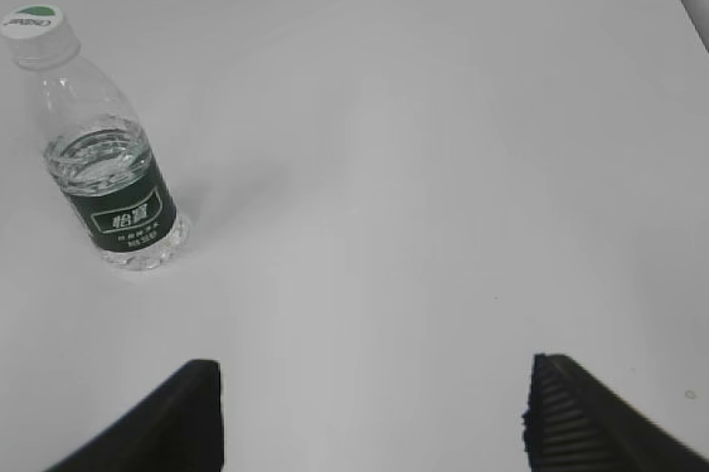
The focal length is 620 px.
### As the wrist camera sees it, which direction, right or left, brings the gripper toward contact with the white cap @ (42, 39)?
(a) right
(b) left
(b) left

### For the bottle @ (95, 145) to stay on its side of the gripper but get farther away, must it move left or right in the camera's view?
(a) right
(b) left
(b) left

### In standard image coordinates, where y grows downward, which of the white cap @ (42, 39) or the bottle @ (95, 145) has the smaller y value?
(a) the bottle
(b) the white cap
(b) the white cap

